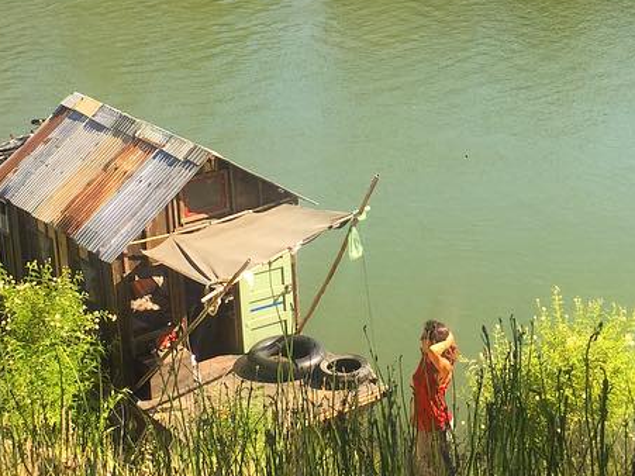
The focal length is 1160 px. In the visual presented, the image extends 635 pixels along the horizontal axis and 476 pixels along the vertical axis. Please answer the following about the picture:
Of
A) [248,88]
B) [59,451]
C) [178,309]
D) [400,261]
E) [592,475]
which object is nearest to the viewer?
[592,475]

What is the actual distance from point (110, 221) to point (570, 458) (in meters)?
6.48

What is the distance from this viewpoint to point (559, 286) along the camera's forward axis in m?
12.1

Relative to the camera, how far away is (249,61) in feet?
66.8

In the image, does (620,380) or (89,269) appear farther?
(89,269)

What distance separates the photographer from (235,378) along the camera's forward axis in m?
8.88

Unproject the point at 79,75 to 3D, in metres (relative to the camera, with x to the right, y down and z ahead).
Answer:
(-4.03, -2.77, 19.65)

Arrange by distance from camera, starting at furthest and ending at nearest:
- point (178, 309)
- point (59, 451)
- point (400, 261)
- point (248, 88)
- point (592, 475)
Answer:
point (248, 88), point (400, 261), point (178, 309), point (59, 451), point (592, 475)

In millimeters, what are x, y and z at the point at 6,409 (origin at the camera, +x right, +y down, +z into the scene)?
(-1163, 634, 4457)

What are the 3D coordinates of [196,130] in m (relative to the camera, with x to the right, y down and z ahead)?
(-1.78, -1.59, 17.05)

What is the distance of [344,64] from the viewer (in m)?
19.9

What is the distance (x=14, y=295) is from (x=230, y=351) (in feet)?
6.57

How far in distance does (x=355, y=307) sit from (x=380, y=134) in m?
5.35

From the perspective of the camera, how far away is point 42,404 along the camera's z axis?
7.24 metres

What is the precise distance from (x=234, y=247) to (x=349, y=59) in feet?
37.9

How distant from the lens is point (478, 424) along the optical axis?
3380 millimetres

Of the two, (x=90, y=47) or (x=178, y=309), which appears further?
(x=90, y=47)

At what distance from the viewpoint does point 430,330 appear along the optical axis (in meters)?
6.59

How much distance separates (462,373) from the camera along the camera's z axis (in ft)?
33.1

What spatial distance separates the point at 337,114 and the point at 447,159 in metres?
2.53

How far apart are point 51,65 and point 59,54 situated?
732 mm

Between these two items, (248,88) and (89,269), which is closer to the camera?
(89,269)

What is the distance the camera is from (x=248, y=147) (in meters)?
16.3
